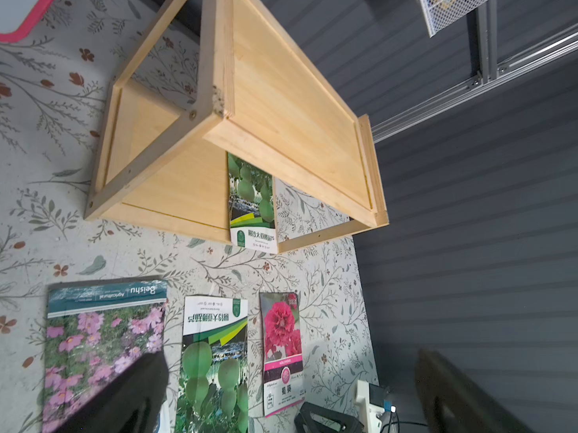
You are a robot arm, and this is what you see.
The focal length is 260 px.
Given 0.2 m, is the point at (155,400) nearer the camera than that?

Yes

distance from camera to the point at (469,325)?

0.664 m

How far does the camera sit from the point at (297,135)?

0.253 m

Using depth, how far is the point at (297,135) from the point at (155,400)?

0.215 m

Let me know the depth of the point at (517,221).

0.637 m

In this picture, how far from the camera is the point at (432,428)?

0.086 m

